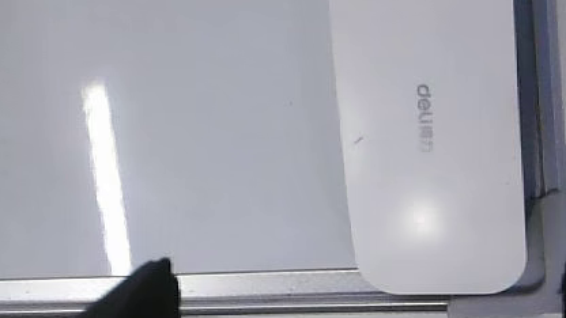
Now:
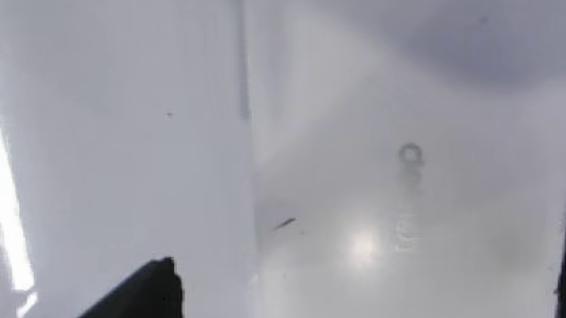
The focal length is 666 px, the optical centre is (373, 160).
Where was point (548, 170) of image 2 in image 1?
[509, 104]
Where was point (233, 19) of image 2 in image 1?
[324, 49]
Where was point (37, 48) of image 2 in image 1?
[212, 78]
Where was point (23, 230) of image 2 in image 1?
[200, 196]
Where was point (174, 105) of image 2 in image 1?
[291, 105]
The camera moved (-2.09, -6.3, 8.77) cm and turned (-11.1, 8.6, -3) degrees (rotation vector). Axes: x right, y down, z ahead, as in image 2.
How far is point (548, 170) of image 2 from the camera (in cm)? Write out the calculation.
Match in image 1: (509, 104)
Lens distortion: small
Corrected for the turn = (509, 104) rotated by (11.1, -8.6, 3) degrees = (416, -23)
Disparity in y = -23 - 170 = -193 px
Pixels from centre = -23 - 160 = -183 px
Depth = (focal length · move down - pixels from centre · move ahead) / disparity = (666 · (-6.3) - (-183) · 8.77) / (-193) = (-4195.8 - (-1604.91)) / (-193) = -2590.89 / (-193) = 13.4 cm
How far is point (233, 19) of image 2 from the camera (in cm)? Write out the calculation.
Match in image 1: (324, 49)
Lens distortion: small
Corrected for the turn = (324, 49) rotated by (11.1, -8.6, 3) degrees = (226, -100)
Disparity in y = -100 - 19 = -119 px
Pixels from centre = -100 - 160 = -260 px
Depth = (focal length · move down - pixels from centre · move ahead) / disparity = (666 · (-6.3) - (-260) · 8.77) / (-119) = (-4195.8 - (-2280.2)) / (-119) = -1915.6 / (-119) = 16.1 cm
